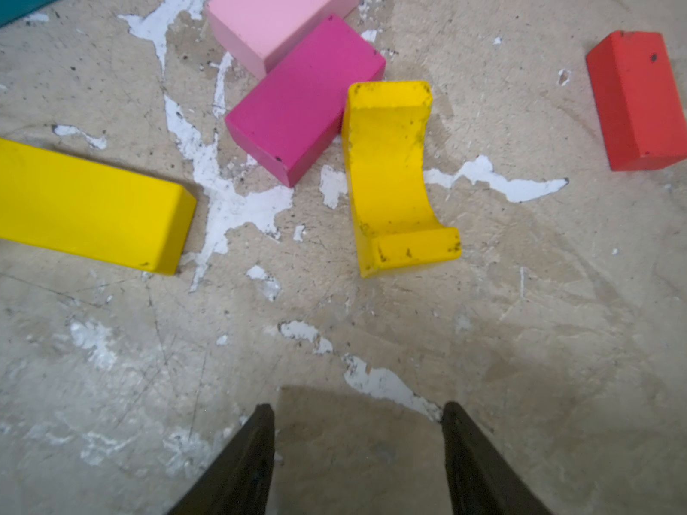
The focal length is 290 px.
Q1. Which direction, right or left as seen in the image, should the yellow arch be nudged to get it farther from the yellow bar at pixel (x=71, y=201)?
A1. right

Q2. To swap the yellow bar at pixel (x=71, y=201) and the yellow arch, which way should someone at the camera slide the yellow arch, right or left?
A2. left

